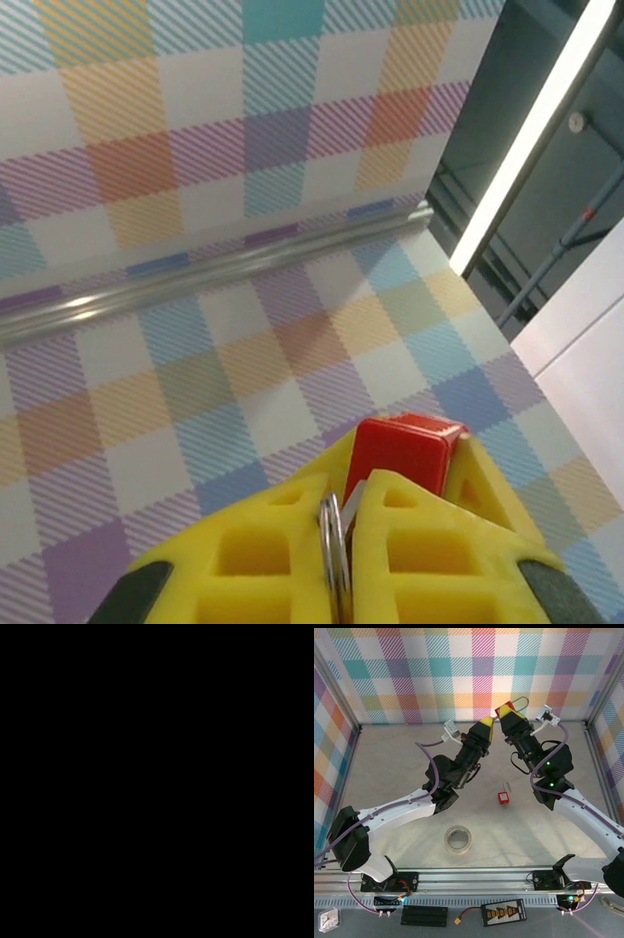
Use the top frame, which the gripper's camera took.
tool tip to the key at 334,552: 1.0 inches.
